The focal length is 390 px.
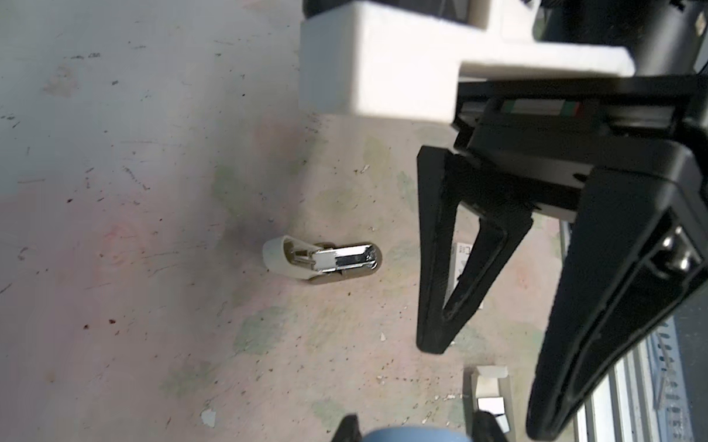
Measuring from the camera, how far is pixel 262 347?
1.083ft

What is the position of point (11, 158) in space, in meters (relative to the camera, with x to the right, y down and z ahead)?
(-0.263, -0.049, 0.354)

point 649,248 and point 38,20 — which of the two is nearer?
point 649,248

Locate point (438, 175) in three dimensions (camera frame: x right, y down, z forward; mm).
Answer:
(34, -17, 153)

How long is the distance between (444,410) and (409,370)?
1.65 inches

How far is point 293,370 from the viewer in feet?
1.076

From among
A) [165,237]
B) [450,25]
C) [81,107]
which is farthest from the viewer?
[81,107]

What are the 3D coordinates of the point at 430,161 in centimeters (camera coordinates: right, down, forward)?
(3.2, -2.3, 15.6)

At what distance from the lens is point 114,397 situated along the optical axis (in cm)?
31.0

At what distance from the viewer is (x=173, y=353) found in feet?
1.058

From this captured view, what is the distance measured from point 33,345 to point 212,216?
138 mm

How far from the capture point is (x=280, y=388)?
323 mm

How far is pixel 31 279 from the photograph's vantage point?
0.328m

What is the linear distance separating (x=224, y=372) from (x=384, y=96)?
0.965 feet

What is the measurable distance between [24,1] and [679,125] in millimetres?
516

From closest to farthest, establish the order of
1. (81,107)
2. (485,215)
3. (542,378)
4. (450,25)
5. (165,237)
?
(450,25) → (542,378) → (485,215) → (165,237) → (81,107)

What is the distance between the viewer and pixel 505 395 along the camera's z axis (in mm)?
334

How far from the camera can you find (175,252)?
1.134 feet

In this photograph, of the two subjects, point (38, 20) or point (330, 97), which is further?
point (38, 20)

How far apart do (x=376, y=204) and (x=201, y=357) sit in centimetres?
18.2

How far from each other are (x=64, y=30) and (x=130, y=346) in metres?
0.277

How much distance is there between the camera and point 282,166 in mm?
381

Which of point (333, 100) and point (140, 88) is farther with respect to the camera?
point (140, 88)
